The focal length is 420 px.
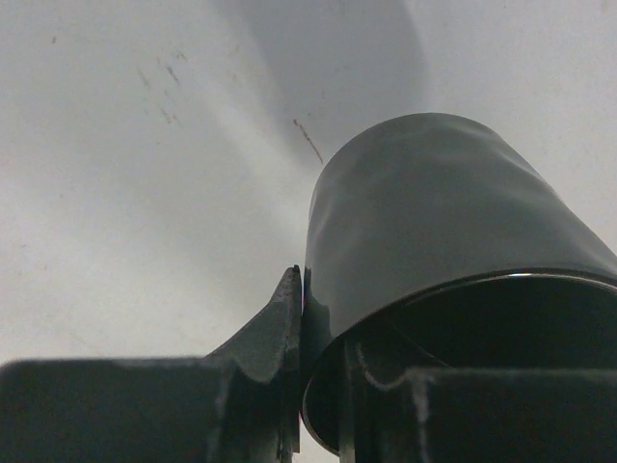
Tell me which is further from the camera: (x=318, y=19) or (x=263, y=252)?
(x=263, y=252)

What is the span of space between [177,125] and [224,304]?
0.363 ft

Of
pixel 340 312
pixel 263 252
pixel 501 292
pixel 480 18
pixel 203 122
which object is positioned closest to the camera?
pixel 340 312

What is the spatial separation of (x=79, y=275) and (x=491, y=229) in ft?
0.81

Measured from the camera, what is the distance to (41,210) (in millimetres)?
237

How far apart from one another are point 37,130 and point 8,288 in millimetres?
112

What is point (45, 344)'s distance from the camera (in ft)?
0.94

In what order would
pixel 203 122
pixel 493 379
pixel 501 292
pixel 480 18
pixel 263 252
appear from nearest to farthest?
pixel 493 379, pixel 501 292, pixel 480 18, pixel 203 122, pixel 263 252

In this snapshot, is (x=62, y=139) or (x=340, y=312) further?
(x=62, y=139)

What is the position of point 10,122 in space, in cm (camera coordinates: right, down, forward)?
(-15.0, -5.5, 21.4)

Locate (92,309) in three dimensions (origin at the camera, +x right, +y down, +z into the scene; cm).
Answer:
(-13.7, 4.9, 26.8)

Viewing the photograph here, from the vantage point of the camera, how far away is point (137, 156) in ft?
0.71

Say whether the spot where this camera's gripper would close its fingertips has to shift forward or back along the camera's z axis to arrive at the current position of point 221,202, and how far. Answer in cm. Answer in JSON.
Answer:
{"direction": "forward", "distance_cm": 7.7}

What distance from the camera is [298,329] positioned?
9.7cm

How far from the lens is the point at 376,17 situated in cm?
17.9

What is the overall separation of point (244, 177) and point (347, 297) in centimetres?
13.9

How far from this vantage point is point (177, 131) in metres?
0.21

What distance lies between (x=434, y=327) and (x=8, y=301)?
0.869ft

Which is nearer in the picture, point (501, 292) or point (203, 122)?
point (501, 292)

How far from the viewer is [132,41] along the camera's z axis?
0.628ft

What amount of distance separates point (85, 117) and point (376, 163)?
161 millimetres

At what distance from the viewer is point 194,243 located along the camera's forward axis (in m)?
0.24

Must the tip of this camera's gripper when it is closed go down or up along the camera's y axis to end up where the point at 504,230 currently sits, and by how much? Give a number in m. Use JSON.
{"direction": "up", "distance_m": 0.017}

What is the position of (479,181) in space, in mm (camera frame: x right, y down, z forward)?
(44, -13, 104)

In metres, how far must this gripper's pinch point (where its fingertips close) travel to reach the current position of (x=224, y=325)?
0.14

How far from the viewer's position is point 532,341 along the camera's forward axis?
5.32 inches

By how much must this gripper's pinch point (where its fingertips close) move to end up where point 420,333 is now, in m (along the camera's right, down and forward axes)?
(0.037, 0.021, 0.003)
